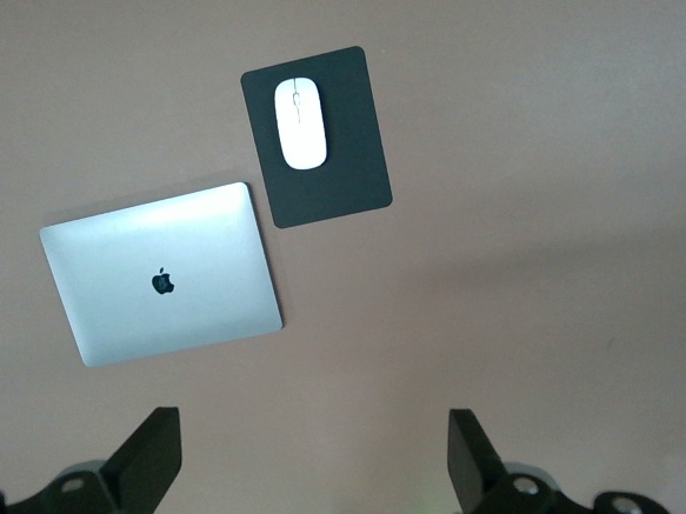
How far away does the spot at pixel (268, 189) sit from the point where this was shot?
618 mm
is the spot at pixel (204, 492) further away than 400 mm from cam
yes
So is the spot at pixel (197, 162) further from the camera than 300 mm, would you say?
yes
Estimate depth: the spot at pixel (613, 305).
632 mm
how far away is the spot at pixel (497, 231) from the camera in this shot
619 mm
